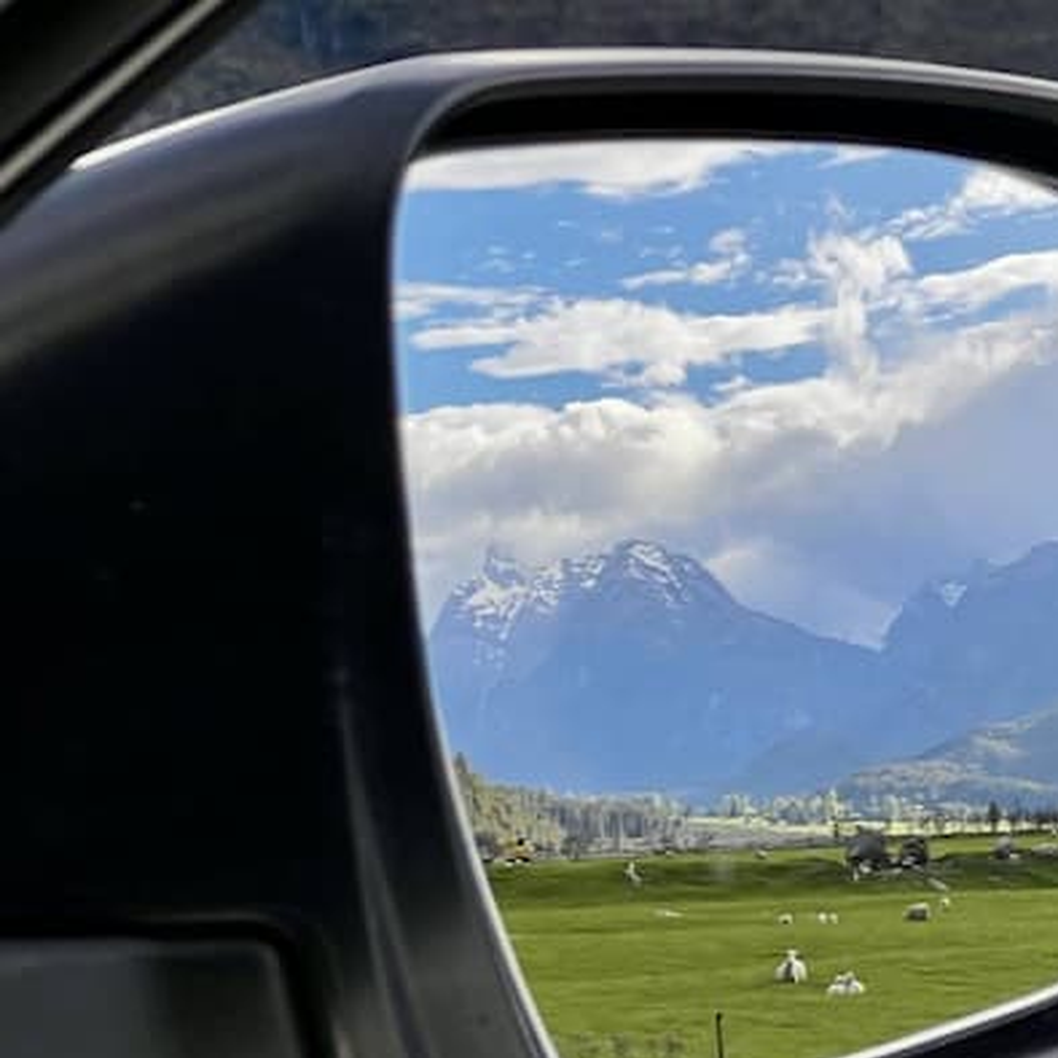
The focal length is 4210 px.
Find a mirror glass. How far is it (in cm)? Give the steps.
Position in the image: (790, 584)
Opposite edges: (726, 140), (855, 1043)
Size in the image = sqrt((855 - 726)**2 + (1043 - 140)**2) = 912 px
True size ~ 14.5 cm
Distance from the camera = focal length * true size / size in the image = 4210 * 14.5 / 912 = 66.9 cm
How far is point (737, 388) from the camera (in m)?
0.680
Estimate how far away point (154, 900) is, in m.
0.547
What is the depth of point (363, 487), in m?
0.538
